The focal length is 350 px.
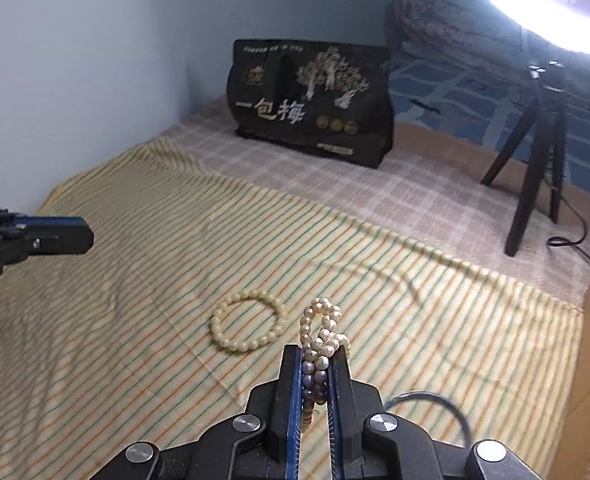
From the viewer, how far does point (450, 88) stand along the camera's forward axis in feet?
2.377

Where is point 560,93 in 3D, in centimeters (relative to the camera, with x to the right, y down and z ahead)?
(25.0, -14.8, 24.1)

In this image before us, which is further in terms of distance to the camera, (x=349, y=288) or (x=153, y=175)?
(x=153, y=175)

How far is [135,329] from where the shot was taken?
0.267 meters

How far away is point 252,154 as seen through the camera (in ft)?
1.507

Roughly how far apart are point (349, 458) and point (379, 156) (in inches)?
15.68

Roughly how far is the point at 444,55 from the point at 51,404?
1.184 meters

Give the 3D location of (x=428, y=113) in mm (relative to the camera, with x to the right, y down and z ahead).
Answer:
(243, -239, 584)

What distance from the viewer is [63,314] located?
0.280 meters

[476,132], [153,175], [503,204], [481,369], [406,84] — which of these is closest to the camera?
[481,369]

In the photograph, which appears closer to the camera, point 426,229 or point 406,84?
point 426,229

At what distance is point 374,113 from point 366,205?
118mm

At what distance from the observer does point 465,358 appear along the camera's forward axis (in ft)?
0.744

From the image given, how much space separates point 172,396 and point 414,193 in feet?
1.058

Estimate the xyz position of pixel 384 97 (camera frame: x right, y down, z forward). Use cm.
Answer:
(10.1, -16.8, 37.4)

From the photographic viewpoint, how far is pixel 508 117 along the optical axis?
2.008ft

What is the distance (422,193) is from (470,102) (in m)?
0.438

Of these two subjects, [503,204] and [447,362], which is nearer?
[447,362]

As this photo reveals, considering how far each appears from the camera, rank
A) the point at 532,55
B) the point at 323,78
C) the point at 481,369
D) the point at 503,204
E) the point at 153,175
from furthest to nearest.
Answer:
1. the point at 153,175
2. the point at 323,78
3. the point at 503,204
4. the point at 532,55
5. the point at 481,369

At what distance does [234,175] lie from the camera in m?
0.423

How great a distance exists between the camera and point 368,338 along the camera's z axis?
0.248 m

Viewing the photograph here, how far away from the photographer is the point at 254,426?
75 millimetres

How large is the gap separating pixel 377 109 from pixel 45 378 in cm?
44.5
